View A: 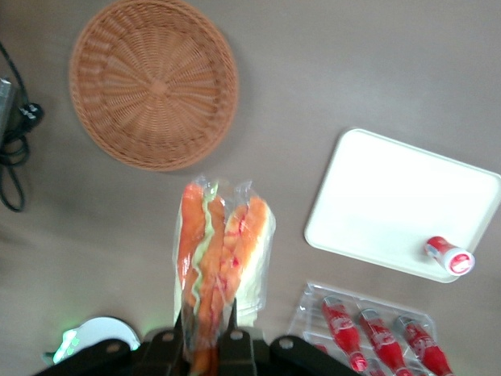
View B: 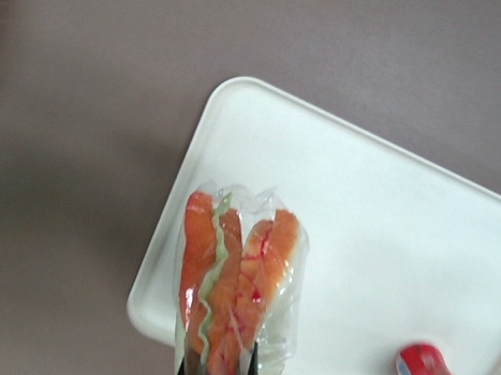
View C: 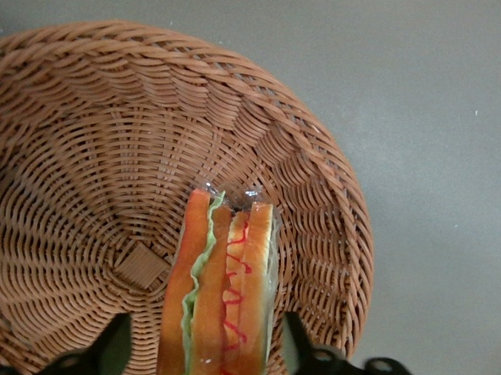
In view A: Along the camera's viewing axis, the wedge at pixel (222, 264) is 14.5 cm out.
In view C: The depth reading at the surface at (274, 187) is 22.5 cm.
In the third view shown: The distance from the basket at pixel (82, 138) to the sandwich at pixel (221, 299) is 13.4 cm.
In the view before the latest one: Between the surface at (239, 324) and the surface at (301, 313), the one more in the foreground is the surface at (239, 324).
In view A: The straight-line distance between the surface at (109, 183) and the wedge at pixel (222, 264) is 57.1 cm.
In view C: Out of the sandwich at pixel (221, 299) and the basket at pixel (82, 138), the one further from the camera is the basket.
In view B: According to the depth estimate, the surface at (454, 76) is 35.8 cm from the camera.
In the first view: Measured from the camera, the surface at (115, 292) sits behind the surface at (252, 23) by 13.1 cm.
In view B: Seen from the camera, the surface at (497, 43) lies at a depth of 35.1 cm.
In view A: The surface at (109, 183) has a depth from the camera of 64.2 cm.
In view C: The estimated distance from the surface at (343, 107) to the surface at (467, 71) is 9.5 cm.
